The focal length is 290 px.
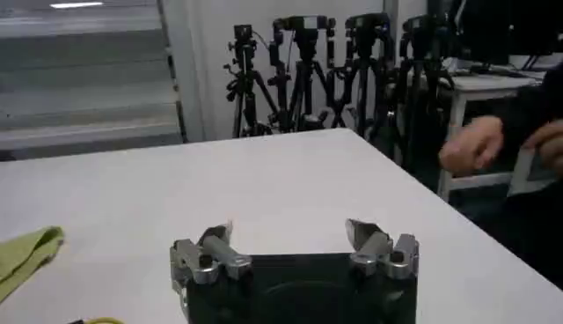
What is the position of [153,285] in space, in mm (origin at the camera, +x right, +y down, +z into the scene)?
(-130, 117, 287)

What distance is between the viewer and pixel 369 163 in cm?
52.9

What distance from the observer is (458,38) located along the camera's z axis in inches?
55.82

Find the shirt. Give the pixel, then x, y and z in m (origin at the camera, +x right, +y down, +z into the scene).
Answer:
(26, 256), at (-0.299, 0.103, 0.334)

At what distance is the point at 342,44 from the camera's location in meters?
1.590

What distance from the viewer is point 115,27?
974mm

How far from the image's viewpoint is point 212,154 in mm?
610

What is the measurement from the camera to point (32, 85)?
129.8 cm

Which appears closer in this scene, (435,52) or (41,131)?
(41,131)

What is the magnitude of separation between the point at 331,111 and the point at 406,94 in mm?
355

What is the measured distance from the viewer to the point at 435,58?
124.3 centimetres

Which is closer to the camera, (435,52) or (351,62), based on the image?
(435,52)

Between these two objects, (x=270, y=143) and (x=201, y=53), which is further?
(x=201, y=53)

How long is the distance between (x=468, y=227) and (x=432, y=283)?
11.4 centimetres

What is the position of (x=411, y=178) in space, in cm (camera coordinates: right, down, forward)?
(20.1, 1.7, 46.4)

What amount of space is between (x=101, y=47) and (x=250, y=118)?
0.776 meters

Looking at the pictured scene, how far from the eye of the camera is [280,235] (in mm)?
350

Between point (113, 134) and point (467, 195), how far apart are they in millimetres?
1586
